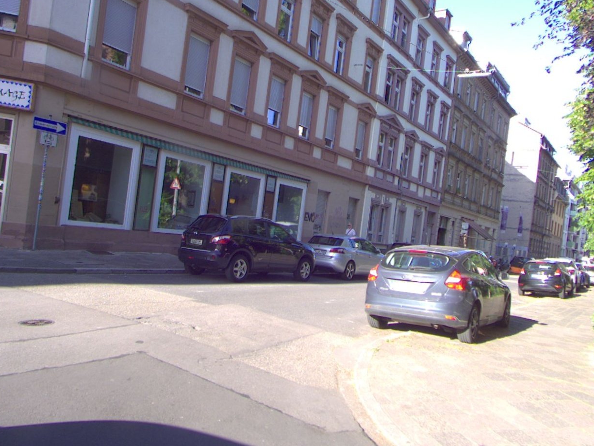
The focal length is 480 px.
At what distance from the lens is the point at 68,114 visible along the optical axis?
12.2 meters

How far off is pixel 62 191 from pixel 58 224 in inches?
32.9

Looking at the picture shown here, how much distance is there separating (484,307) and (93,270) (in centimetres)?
800

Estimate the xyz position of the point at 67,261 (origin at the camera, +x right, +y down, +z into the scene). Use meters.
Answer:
(-5.33, 0.85, 11.17)

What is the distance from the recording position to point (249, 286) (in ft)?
36.3

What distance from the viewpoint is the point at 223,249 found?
11271 mm

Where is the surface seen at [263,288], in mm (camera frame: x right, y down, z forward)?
(-769, 1446, 11073)

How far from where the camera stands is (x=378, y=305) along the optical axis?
7.58 meters

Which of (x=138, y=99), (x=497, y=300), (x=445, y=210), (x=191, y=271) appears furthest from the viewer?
(x=445, y=210)

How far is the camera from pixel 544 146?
61441 millimetres

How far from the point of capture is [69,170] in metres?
12.5

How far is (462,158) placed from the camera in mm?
37422

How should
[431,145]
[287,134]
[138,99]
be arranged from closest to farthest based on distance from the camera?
[138,99]
[287,134]
[431,145]

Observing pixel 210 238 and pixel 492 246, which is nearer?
pixel 210 238

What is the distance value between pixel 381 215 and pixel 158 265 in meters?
16.6

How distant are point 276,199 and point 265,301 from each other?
34.4 ft

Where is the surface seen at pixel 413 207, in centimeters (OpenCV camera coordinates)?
(752, -96, 3072)

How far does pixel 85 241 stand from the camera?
12959 millimetres

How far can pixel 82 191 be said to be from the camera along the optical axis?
14603 mm

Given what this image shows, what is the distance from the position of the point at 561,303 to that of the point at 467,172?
901 inches

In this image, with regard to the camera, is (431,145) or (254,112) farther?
(431,145)

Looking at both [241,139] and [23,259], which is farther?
[241,139]

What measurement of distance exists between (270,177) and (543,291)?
11886mm
